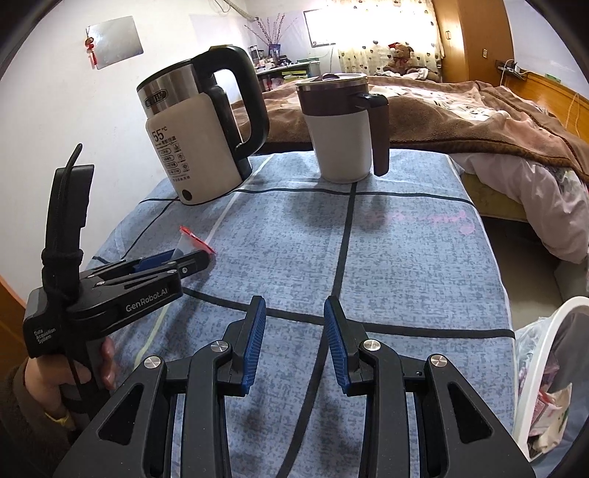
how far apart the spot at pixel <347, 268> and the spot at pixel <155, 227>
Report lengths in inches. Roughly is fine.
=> approx. 12 in
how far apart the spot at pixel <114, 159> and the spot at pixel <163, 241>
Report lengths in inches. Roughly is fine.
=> approx. 47 in
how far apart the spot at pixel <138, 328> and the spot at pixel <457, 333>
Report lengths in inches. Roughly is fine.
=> approx. 11 in
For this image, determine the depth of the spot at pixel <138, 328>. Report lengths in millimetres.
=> approx. 186 mm
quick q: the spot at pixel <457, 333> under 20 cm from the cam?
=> yes
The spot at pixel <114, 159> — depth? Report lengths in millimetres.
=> approx. 947 mm
